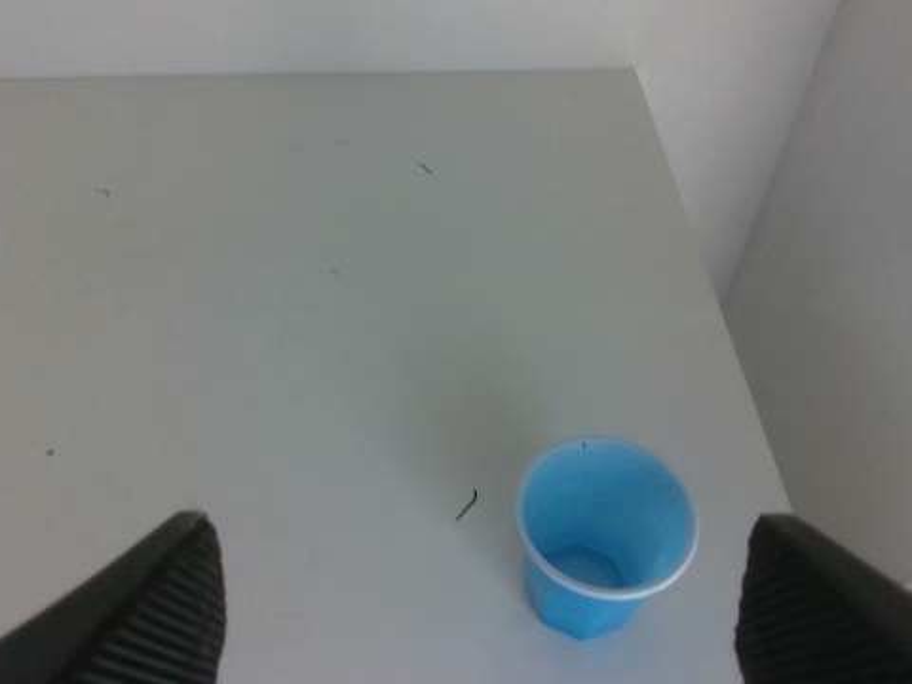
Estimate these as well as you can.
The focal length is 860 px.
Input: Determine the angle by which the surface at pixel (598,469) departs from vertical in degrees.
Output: 9
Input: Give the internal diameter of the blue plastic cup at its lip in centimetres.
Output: 6.2
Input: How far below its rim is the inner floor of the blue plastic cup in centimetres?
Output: 7.2
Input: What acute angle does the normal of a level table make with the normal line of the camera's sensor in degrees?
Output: 40
